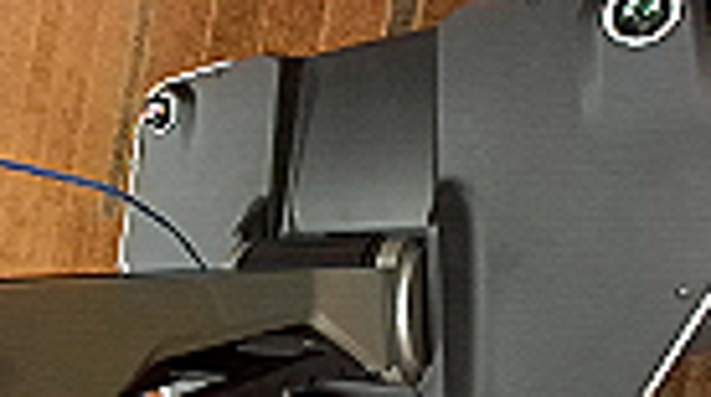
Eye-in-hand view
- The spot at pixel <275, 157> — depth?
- About 53.2 cm
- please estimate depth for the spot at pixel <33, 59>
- About 121.3 cm
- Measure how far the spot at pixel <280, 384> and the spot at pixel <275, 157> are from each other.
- About 30.5 cm
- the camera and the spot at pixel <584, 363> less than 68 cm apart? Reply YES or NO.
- YES
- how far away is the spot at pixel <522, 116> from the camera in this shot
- About 40.9 cm
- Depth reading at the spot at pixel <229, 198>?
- About 54.0 cm
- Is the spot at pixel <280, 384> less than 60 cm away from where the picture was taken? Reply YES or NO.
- YES
